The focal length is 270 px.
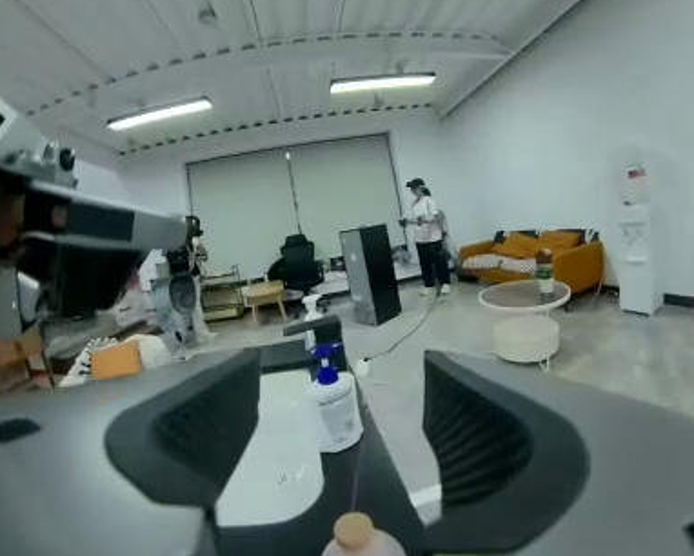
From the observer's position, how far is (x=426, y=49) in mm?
2176

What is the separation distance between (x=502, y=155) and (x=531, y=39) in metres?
1.611

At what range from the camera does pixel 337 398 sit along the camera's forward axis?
0.400 metres

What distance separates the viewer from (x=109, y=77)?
1.709m

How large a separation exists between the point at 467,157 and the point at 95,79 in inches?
204.26

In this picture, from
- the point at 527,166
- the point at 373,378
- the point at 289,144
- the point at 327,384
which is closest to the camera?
the point at 327,384

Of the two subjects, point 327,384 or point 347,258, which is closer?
point 327,384

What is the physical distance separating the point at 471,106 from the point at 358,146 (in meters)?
2.013

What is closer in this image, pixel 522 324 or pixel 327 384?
pixel 327 384

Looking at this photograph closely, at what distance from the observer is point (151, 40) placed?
1.468 m

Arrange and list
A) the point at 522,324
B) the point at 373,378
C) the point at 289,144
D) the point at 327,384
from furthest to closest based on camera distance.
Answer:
the point at 289,144 → the point at 373,378 → the point at 522,324 → the point at 327,384

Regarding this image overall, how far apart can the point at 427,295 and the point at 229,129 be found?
407.1cm

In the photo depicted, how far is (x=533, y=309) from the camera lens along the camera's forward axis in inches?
59.55

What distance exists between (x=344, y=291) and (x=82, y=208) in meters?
4.483

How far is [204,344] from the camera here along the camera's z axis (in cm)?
322.0

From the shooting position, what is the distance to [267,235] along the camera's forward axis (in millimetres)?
4490

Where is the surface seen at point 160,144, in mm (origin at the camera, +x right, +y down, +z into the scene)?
(-3221, -2163, 3732)

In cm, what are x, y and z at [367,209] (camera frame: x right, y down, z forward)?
(37.0, -116.8, 462.0)

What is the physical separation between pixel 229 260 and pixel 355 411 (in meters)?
4.546

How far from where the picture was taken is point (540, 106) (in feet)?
7.833

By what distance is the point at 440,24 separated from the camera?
1.958 m

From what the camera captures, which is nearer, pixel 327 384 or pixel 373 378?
pixel 327 384

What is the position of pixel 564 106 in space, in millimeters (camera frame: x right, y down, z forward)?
(2348, -1682, 2092)
